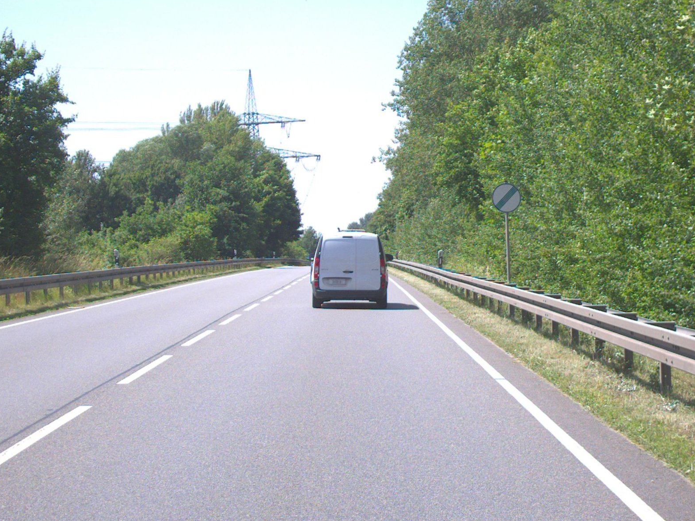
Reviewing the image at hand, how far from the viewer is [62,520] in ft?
26.8

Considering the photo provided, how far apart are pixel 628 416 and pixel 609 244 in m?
13.3

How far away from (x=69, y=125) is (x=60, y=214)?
4.24 metres

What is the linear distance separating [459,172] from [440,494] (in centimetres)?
6408

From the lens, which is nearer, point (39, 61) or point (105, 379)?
point (105, 379)

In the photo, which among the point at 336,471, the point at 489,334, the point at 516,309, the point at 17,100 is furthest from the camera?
the point at 17,100

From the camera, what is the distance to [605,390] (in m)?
15.2

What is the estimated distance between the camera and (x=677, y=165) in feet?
69.7

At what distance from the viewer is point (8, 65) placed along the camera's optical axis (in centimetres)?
5202

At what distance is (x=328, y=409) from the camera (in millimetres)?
13617

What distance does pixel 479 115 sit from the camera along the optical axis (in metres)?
70.9

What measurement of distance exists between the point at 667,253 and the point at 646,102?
466 cm

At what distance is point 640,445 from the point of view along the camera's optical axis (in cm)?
1137

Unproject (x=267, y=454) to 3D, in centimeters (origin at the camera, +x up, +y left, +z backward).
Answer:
(-136, 56, -1072)

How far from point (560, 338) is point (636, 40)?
199 inches

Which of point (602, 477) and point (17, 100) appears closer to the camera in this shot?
point (602, 477)

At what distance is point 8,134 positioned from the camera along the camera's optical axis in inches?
1949

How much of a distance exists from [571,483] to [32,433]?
172 inches

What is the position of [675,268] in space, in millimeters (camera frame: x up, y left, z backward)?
(-112, -4693, -21616)

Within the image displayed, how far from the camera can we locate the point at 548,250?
110 ft

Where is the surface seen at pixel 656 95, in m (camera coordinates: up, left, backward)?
(2.44, -4.58, -22.42)

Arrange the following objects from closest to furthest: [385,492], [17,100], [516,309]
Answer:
[385,492], [516,309], [17,100]

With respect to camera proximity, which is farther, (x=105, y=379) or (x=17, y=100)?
(x=17, y=100)
